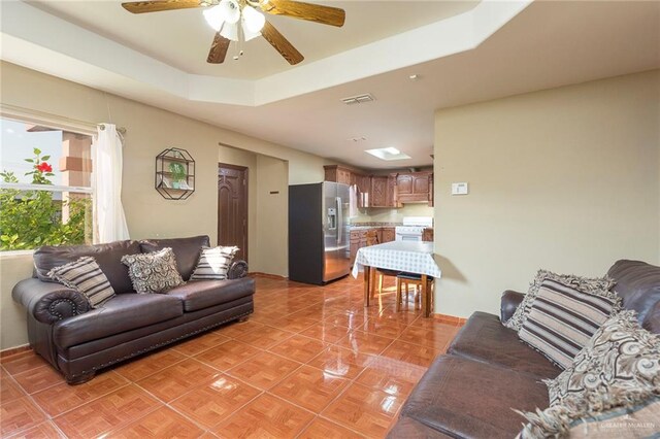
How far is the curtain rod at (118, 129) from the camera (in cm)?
309.2
